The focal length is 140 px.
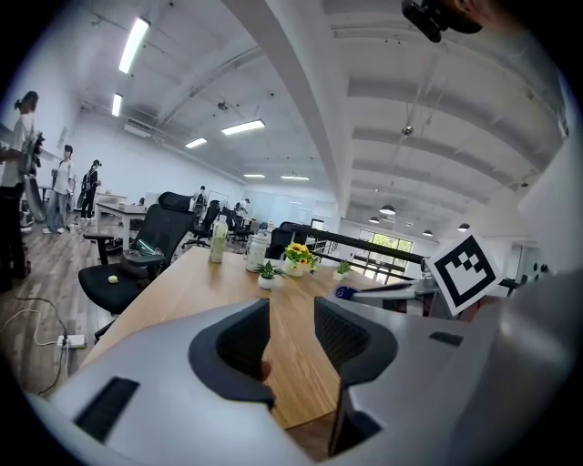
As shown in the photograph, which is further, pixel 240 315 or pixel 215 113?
pixel 215 113

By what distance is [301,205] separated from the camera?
5.596 m

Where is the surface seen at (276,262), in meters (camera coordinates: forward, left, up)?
(0.838, 0.095, -0.184)

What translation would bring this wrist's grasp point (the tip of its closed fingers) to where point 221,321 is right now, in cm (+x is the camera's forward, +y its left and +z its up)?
(-5.1, 4.4, 0.7)

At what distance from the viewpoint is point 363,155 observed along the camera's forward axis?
3514mm

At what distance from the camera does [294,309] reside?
0.393 m

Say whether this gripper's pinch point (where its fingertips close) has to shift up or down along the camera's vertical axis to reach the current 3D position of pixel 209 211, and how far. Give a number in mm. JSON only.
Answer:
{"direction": "up", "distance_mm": 496}

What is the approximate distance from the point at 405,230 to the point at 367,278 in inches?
236.65

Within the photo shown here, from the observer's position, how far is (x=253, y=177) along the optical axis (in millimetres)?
5929

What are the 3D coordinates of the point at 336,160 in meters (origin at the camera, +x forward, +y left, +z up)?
(2.109, -0.757, 1.227)

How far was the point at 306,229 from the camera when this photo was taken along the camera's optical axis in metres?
1.416

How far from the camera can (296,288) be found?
1.806 feet

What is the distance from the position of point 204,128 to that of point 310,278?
5.490m

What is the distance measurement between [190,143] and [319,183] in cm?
492.7

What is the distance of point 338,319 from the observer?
71 mm

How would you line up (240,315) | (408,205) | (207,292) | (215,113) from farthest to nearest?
(408,205) > (215,113) > (207,292) > (240,315)

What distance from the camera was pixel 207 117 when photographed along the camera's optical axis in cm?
293.4

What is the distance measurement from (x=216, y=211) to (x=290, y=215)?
3.306 meters

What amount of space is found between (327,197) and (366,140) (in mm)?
2702

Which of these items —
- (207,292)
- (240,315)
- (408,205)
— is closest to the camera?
(240,315)

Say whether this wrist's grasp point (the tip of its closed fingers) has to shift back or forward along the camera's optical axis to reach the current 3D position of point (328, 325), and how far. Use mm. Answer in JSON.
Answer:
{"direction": "back", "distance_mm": 30}

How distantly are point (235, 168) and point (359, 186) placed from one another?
5334 millimetres

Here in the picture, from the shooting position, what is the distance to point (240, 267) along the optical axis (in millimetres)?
618

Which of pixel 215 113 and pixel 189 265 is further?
pixel 215 113

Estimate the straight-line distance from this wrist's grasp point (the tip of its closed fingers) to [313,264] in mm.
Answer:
613

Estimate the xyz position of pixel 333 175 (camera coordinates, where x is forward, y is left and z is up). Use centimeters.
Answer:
(245.2, -80.3, 110.7)

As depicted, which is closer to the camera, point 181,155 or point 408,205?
point 181,155
